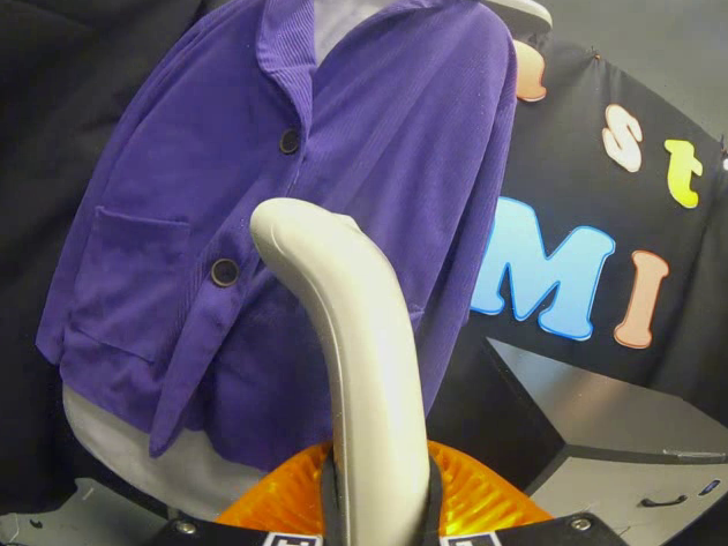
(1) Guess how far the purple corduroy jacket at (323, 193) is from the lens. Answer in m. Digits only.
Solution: 0.267
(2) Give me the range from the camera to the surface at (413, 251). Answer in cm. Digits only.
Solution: 27.5
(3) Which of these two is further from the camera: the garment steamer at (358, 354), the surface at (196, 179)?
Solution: surface at (196, 179)
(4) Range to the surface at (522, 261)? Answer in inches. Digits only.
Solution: 30.8
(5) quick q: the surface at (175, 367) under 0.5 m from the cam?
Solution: Yes
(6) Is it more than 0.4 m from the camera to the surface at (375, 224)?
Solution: No
